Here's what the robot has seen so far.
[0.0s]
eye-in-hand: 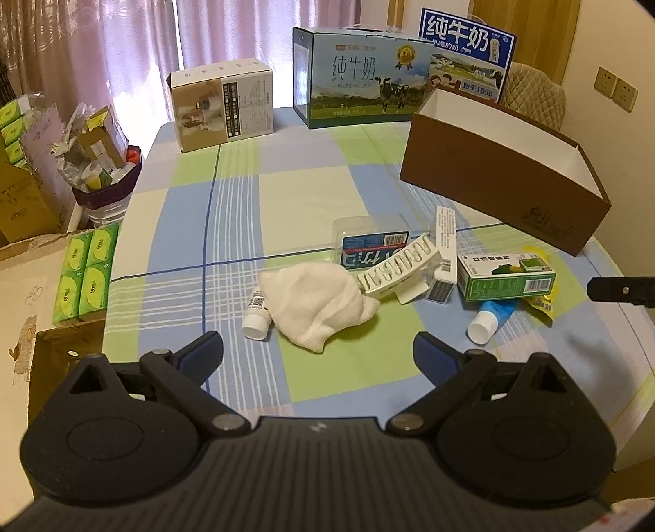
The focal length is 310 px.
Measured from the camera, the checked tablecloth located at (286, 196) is 431 millimeters away.
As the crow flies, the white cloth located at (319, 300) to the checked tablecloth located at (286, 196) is 214 millimeters.
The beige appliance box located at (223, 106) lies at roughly 473 millimeters from the camera.
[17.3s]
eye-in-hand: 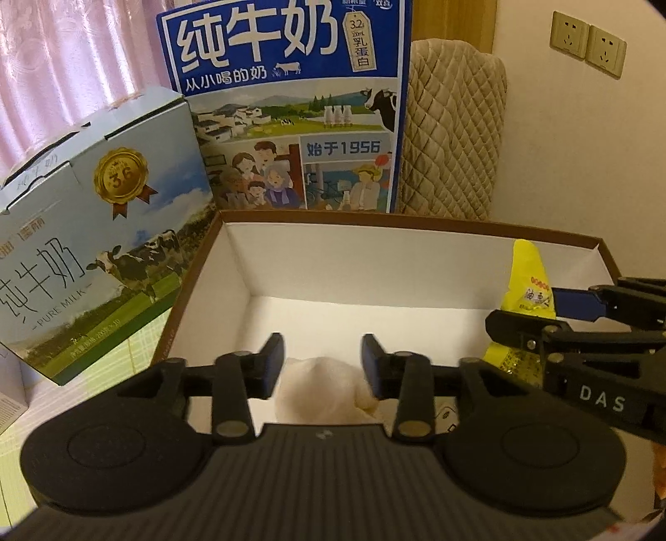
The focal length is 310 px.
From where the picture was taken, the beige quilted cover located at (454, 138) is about 521 millimeters away.
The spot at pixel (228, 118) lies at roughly 271 millimeters from the camera.
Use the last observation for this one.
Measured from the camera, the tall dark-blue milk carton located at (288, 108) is 270 millimeters away.
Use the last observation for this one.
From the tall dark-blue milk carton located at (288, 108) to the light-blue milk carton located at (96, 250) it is 218 millimeters.
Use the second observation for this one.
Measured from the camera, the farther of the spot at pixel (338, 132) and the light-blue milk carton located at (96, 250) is the spot at pixel (338, 132).
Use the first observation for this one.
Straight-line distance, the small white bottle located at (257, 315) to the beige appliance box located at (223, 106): 397 millimeters.
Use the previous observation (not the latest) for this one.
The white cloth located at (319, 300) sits 266 millimeters from the camera.
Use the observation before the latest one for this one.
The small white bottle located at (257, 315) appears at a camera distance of 273 millimeters.
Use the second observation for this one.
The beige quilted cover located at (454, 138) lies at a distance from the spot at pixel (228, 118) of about 435 millimeters.
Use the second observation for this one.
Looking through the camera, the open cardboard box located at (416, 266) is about 258 millimeters away.
